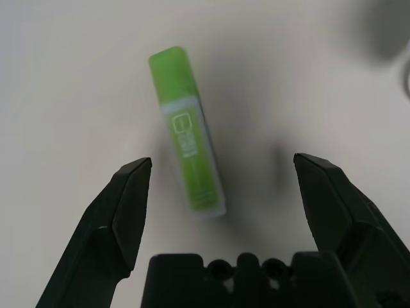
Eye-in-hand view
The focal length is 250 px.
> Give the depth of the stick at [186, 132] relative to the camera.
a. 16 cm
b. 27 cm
a. 16 cm
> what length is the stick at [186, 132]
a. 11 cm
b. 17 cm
a. 11 cm
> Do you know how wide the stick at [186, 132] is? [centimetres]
2 cm
